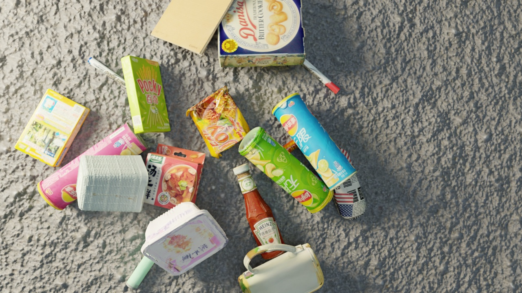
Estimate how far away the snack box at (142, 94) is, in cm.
77.6
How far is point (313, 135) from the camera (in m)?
0.75
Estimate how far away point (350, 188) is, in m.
0.81
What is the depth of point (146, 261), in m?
0.78
